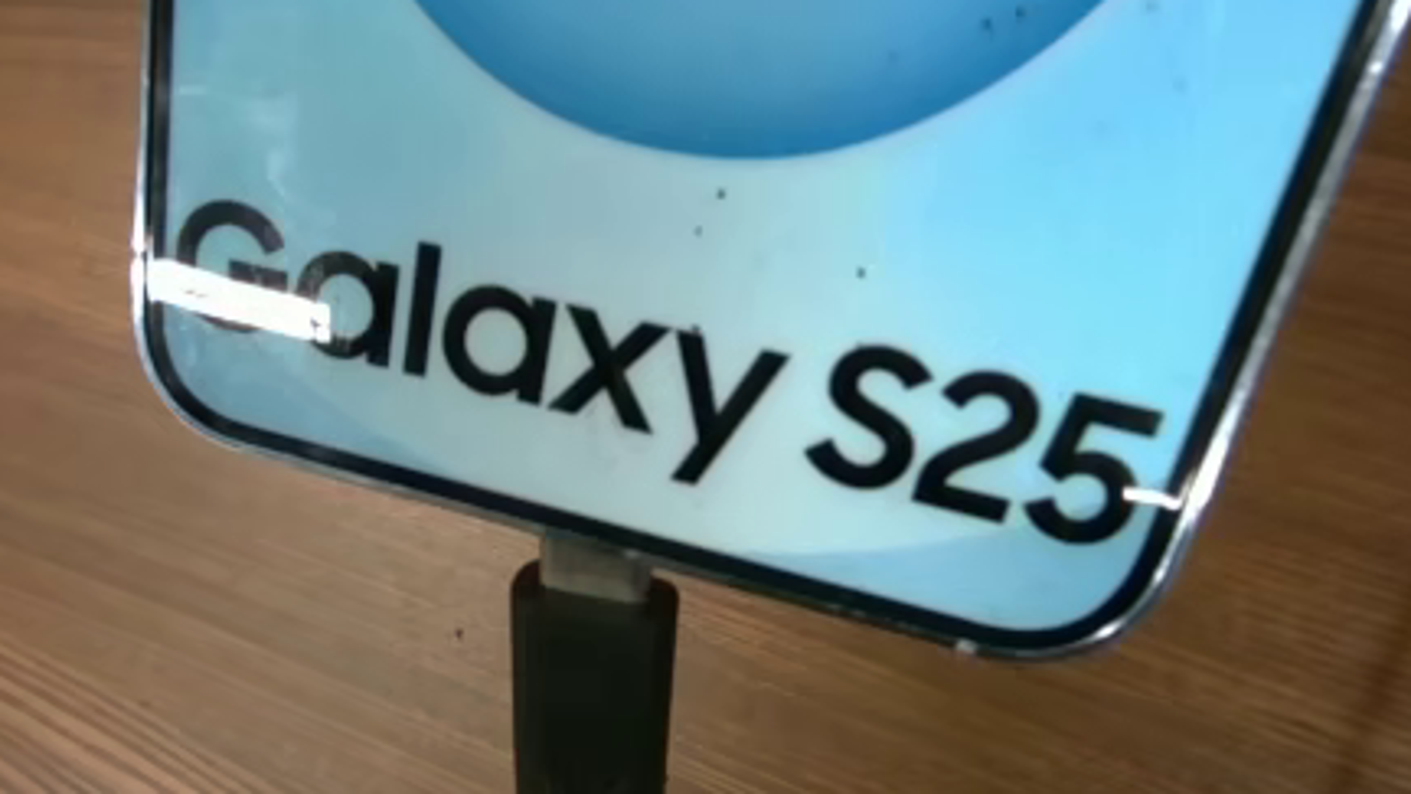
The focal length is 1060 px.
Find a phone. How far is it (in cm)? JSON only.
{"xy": [723, 240], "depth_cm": 6.4}
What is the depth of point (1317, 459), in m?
0.266
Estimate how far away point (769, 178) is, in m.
0.062
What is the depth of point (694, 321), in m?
0.065
